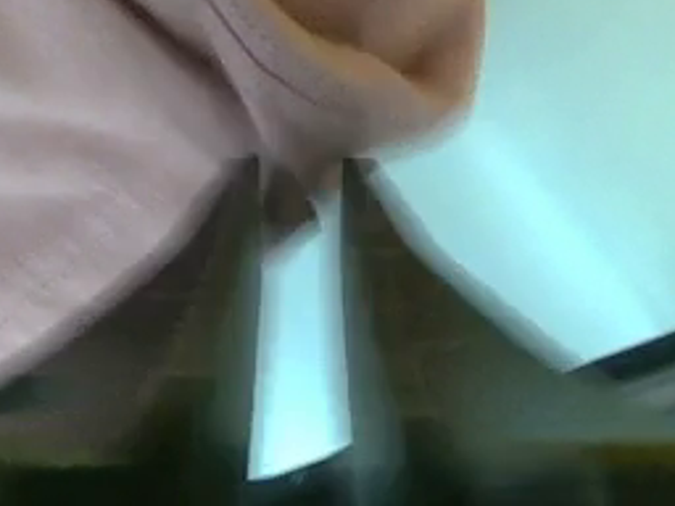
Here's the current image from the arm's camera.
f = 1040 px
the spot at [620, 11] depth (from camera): 17.4 centimetres
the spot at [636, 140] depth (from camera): 18.8 centimetres
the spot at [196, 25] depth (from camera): 16.5 centimetres
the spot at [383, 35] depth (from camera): 17.2 centimetres
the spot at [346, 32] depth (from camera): 17.2 centimetres
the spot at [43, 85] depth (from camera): 18.0 centimetres
